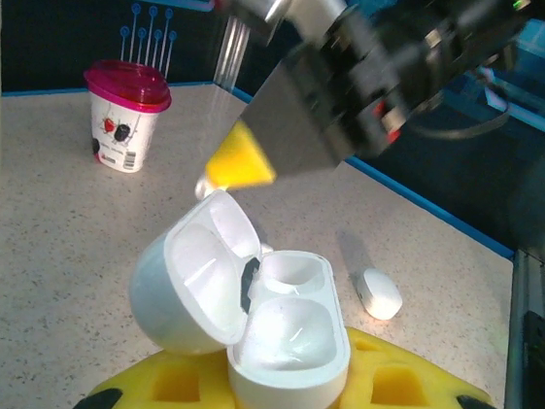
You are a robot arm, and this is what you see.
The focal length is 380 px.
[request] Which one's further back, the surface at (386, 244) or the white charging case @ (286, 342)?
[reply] The surface at (386, 244)
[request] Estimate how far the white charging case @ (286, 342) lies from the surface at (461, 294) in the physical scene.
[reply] ~20.0 inches
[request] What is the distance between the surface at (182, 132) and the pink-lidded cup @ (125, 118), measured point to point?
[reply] ~7.6 inches
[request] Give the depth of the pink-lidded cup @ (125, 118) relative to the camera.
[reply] ~16.7 inches
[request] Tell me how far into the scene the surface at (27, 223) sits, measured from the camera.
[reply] ~14.0 inches
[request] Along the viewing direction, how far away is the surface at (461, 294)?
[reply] ~19.5 inches
